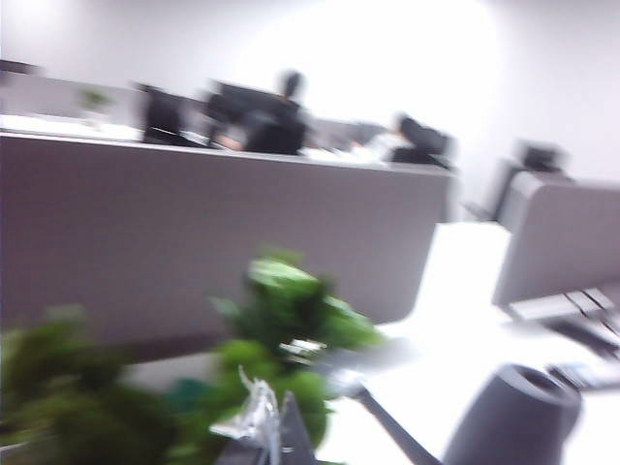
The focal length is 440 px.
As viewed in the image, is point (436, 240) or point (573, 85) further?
point (573, 85)

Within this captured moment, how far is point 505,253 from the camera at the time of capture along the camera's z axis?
0.950 metres

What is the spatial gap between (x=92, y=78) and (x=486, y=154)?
385.0 centimetres

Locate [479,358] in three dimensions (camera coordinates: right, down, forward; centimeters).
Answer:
(30.0, 23.4, 82.4)

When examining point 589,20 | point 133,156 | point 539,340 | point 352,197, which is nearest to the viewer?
point 133,156

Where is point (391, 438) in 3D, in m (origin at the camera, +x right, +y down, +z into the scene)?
(0.099, 0.276, 0.595)

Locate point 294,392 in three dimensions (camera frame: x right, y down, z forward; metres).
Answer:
(-0.015, 0.106, 0.292)

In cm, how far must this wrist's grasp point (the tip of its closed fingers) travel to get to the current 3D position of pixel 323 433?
21.1

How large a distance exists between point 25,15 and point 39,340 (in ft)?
14.107

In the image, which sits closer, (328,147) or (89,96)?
(89,96)

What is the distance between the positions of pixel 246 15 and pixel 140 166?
418.6 cm

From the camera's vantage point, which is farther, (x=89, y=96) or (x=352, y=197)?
(x=89, y=96)

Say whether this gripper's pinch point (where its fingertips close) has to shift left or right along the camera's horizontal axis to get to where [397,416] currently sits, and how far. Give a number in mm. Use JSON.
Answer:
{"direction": "right", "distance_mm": 125}

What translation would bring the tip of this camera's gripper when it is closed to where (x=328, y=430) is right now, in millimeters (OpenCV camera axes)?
(16, 90, 192)

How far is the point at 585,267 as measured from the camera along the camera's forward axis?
109.6 cm

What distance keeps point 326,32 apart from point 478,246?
3.474 m

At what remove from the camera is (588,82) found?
12.730 feet

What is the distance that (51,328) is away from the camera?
309 mm

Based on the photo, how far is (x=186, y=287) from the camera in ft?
2.032

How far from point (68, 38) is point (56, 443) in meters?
4.341

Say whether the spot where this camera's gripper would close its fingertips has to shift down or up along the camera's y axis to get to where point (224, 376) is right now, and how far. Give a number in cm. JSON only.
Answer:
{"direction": "down", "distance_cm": 5.4}

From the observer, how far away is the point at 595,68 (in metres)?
3.830

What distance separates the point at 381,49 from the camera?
448.2cm

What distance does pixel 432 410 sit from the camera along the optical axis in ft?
2.176

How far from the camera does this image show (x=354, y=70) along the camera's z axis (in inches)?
176.33

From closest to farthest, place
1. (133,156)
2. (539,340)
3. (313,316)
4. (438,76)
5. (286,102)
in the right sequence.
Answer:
(313,316)
(133,156)
(539,340)
(286,102)
(438,76)

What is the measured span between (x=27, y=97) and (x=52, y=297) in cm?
341.1
